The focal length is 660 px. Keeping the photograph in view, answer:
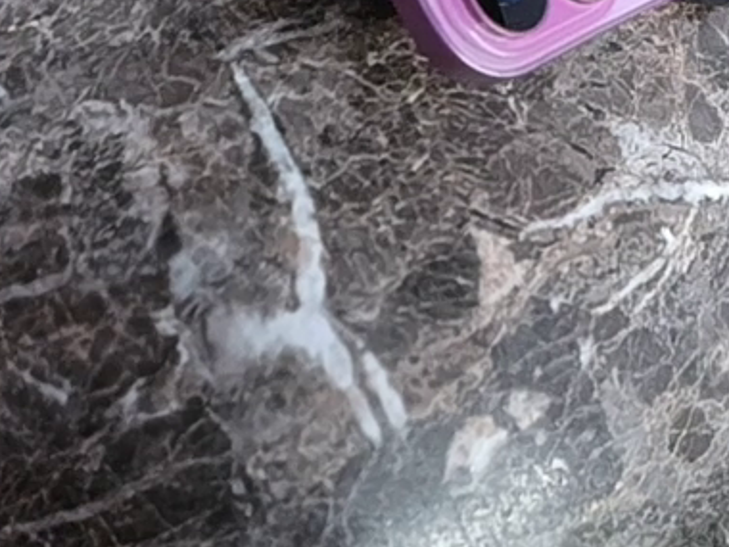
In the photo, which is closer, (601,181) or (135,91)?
(135,91)

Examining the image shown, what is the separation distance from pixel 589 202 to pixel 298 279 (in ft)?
0.228

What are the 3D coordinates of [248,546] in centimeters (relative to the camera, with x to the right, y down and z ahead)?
(-2.0, 4.6, 10.4)

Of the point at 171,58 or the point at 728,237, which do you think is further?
the point at 728,237

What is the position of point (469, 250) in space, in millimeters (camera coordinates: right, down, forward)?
(20, -5, 125)

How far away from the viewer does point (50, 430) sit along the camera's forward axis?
0.303ft

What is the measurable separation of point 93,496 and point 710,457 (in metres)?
0.151

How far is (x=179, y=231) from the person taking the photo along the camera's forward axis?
4.06 inches

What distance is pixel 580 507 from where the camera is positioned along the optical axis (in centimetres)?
13.5

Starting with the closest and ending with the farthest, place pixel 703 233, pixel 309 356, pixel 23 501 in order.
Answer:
pixel 23 501 < pixel 309 356 < pixel 703 233

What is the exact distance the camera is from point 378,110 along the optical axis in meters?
0.119

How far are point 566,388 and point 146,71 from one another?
0.103 meters

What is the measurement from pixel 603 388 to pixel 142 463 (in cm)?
9.8

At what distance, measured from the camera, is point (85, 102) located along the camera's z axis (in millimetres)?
98

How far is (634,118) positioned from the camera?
148mm

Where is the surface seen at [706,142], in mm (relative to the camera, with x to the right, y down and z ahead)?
(93, -37, 161)

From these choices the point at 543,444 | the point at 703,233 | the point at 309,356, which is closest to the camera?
the point at 309,356

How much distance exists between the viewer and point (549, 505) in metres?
0.131

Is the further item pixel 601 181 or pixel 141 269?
pixel 601 181

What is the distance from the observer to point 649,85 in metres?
0.152

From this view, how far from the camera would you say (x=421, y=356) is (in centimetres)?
12.0

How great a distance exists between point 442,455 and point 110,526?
2.43 inches

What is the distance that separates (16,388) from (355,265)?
6.0cm
